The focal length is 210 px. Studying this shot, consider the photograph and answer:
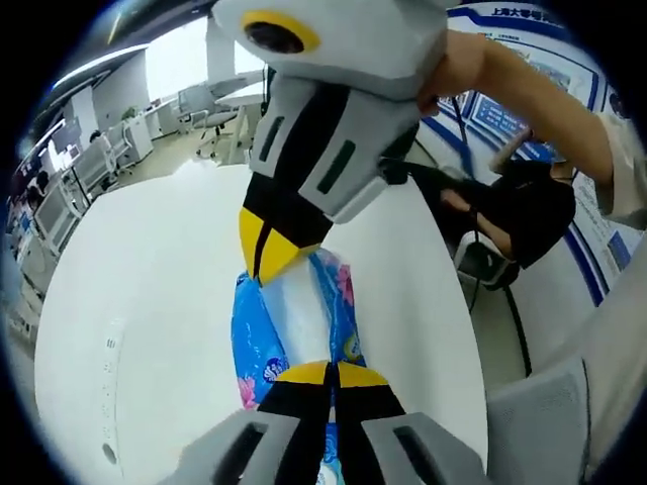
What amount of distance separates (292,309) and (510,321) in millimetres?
1690

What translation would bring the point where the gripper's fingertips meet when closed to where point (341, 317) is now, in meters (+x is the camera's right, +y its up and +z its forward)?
(0.007, 0.017, 0.003)

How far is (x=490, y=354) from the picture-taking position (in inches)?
38.84

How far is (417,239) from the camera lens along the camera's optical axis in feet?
1.21

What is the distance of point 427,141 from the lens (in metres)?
2.24

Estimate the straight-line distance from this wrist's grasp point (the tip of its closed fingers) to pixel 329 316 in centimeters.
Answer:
1.8

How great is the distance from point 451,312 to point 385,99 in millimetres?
310

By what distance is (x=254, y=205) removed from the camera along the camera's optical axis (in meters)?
0.11

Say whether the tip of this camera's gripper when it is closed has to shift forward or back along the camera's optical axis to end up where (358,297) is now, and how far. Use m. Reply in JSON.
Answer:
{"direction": "forward", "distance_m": 0.166}

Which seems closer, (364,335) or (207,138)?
(364,335)

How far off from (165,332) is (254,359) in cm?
22.2

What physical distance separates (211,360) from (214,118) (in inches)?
99.94

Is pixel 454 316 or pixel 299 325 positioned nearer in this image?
pixel 299 325

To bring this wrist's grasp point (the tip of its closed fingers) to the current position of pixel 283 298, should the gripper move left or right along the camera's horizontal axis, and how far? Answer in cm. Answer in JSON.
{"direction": "left", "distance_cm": 2.9}

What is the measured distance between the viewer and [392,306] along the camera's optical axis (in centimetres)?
28.8

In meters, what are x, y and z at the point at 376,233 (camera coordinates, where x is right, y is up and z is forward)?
(0.076, 0.052, 0.367)

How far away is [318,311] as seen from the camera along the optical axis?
127mm

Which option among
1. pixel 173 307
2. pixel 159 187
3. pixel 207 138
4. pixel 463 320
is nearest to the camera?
pixel 173 307

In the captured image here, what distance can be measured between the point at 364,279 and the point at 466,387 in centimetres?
22.6

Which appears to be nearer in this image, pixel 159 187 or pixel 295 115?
pixel 295 115

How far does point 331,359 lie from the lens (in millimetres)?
114

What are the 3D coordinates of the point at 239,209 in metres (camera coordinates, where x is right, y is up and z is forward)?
(-0.183, 0.105, 0.377)

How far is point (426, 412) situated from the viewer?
0.659 ft

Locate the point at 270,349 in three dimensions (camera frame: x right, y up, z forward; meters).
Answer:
(-0.039, -0.053, 0.120)

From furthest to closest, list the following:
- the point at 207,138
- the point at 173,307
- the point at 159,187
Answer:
the point at 207,138
the point at 159,187
the point at 173,307

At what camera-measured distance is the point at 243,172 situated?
0.46m
